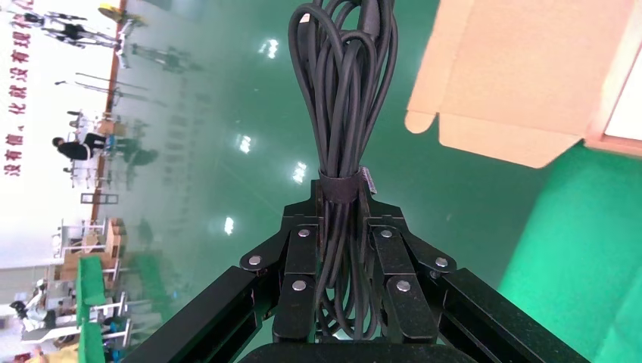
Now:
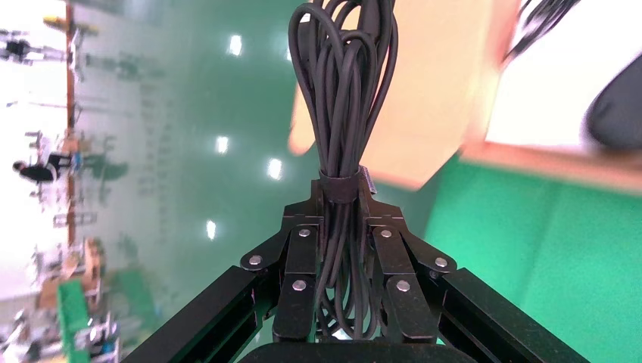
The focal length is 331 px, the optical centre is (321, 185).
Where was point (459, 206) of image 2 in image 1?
[571, 192]
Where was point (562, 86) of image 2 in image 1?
out of view
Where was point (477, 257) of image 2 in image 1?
[585, 238]
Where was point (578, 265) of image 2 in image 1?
out of view
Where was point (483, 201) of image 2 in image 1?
[597, 188]
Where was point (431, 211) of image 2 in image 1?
[540, 196]
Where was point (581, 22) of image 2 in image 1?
out of view
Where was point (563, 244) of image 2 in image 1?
out of view
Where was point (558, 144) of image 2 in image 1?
out of view
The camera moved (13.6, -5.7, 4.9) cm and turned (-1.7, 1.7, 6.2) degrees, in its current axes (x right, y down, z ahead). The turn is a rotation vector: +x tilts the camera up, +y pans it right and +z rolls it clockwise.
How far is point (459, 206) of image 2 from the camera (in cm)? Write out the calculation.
Same point in image 1: (571, 192)
Lens distortion: small
Corrected for the turn = (571, 192) rotated by (1.7, -1.7, -6.2) degrees = (555, 156)
Shift in x = 555 - 459 = 96 px
Pixels from centre = 555 - 321 = 234 px
Depth = (focal length * move right - pixels from centre * move ahead) / shift = (331 * 13.6 - 234 * 4.9) / 96 = (4501.6 - 1146.6) / 96 = 3355 / 96 = 34.9 cm
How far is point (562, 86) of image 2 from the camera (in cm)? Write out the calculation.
Same point in image 1: out of view, so can't triangulate
Depth by eye: about 27.5 cm
